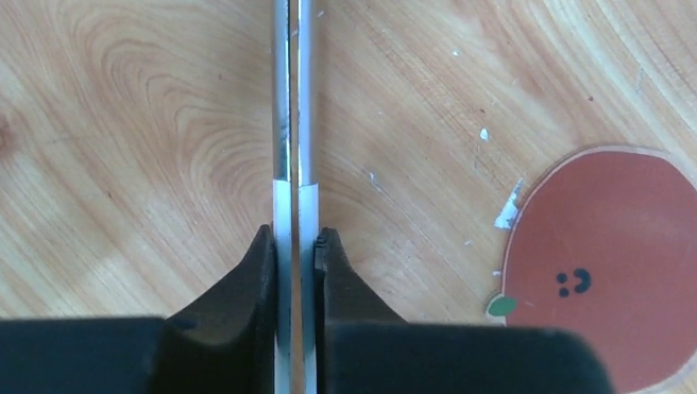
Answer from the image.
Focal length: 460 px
[request] Where along the depth axis is the red round coaster at pixel (610, 268), counting from the camera? Round it. Write numbers in words.
[reply] sixteen centimetres
[request] Determine whether the spot at pixel (376, 112) is positioned at a distance of less than 22 centimetres from the camera.
[reply] yes
[request] Checking: how far is the spot at pixel (538, 62) from my camera right now? Round it. Write numbers in words.
[reply] fifteen centimetres
